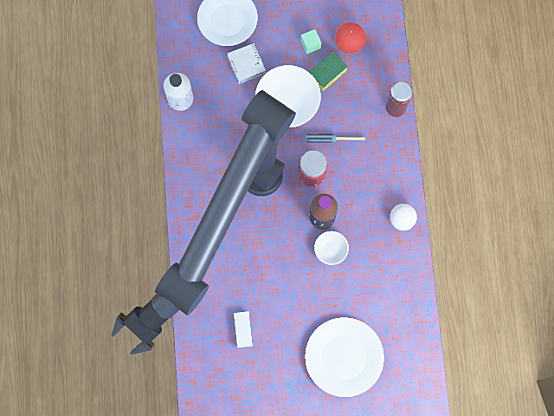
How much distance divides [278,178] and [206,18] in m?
0.48

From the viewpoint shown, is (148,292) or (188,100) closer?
(188,100)

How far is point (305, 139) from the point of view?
2.65 m

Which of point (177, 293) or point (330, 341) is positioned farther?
point (330, 341)

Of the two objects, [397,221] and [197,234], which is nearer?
[197,234]

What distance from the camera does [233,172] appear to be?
223.5 cm

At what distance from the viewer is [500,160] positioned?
3384mm

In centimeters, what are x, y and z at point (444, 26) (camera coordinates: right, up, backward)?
(56.2, 60.8, -348.7)

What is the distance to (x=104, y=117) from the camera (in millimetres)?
3416

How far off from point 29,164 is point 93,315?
21.34 inches

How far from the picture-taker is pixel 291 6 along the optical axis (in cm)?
274.6

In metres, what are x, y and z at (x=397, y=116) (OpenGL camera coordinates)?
(0.310, 0.235, -2.671)

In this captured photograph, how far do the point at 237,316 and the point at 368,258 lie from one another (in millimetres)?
357

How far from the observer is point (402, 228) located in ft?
8.43

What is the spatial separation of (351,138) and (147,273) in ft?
3.17

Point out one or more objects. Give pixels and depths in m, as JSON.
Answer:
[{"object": "can", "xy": [398, 99], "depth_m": 2.550}, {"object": "plate", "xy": [227, 21], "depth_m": 2.732}]

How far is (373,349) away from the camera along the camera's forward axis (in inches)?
99.83

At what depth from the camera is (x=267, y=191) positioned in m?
2.60
